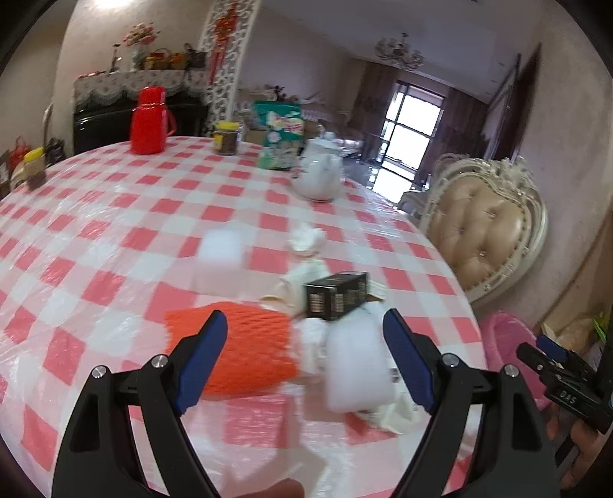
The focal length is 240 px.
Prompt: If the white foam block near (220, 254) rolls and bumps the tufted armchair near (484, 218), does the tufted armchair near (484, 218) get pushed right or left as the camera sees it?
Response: right

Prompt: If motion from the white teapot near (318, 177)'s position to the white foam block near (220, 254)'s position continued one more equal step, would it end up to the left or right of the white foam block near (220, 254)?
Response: left

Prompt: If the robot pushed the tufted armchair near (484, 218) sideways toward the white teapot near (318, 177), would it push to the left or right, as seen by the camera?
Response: left

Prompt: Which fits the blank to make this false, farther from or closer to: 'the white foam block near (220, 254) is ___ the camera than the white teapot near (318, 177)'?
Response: farther from

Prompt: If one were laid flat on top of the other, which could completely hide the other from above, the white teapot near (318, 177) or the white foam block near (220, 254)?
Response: the white teapot

